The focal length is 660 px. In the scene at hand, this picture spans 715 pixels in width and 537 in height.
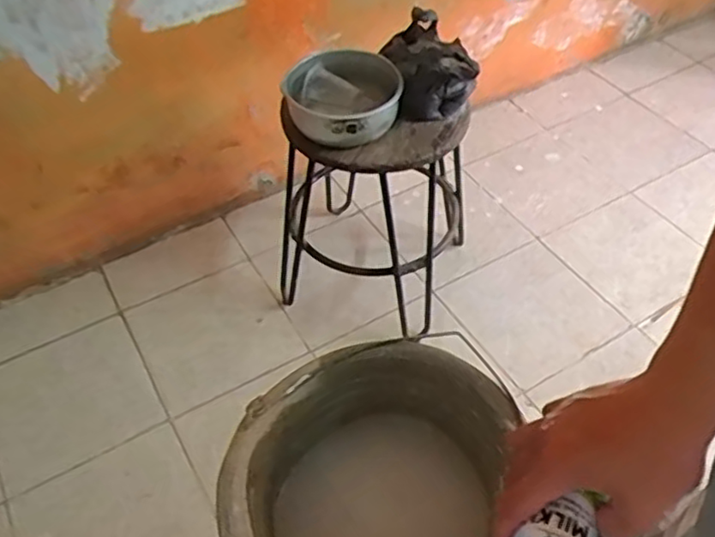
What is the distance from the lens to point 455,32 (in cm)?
169.8

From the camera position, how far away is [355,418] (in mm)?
620

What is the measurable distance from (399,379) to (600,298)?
100.1cm

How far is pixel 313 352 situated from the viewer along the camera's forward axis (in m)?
1.396

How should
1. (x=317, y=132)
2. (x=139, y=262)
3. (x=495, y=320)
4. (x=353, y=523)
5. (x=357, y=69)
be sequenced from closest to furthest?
(x=353, y=523), (x=317, y=132), (x=357, y=69), (x=495, y=320), (x=139, y=262)

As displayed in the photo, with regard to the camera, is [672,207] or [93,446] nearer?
[93,446]

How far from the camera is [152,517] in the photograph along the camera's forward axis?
45.29 inches

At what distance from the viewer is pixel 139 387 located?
1.318 meters

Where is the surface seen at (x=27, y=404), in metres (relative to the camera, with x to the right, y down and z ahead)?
(-0.661, 0.272, 1.317)

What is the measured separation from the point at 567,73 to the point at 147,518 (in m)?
1.743

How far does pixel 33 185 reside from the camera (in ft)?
4.576

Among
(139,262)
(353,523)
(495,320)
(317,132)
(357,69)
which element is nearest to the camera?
(353,523)

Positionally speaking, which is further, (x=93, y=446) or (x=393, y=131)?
(x=93, y=446)

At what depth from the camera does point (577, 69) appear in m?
2.100

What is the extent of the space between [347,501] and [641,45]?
2066 millimetres

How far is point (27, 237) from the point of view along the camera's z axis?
1.446m

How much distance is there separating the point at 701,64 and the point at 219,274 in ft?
5.391

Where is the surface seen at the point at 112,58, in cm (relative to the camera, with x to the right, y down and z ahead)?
(-48.1, -41.2, 129.4)

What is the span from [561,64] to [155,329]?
4.838ft

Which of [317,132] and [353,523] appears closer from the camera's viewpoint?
[353,523]

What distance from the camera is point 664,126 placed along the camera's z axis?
192.1cm

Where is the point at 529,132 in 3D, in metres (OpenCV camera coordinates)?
(0.501, -0.396, 1.918)

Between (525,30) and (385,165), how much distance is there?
3.343ft
